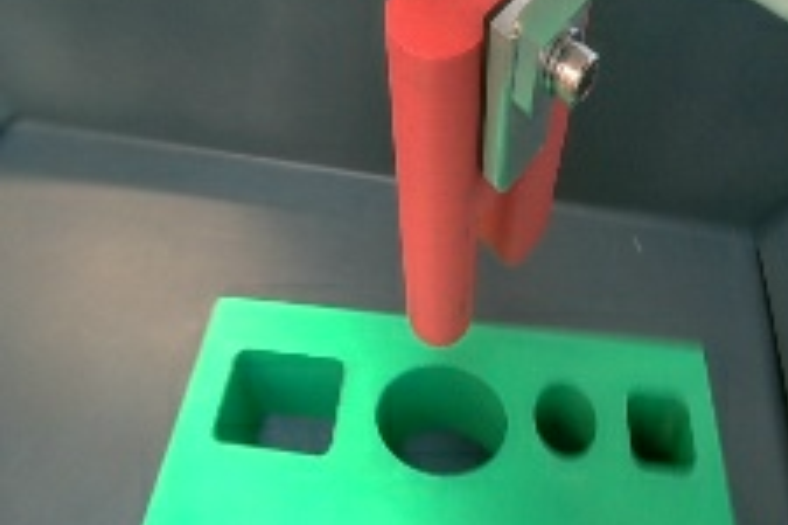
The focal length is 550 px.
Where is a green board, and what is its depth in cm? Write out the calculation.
Location: (309, 484)
Edge pixels: (155, 488), (723, 488)
Span in the image = 723 - 155 = 568 px
Real span: about 22.7 cm
Distance from the camera = focal length * real span / span in the image = 550 * 22.7 / 568 = 22.0 cm
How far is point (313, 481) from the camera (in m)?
0.219
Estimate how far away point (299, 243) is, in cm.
34.5
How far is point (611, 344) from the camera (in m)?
0.248
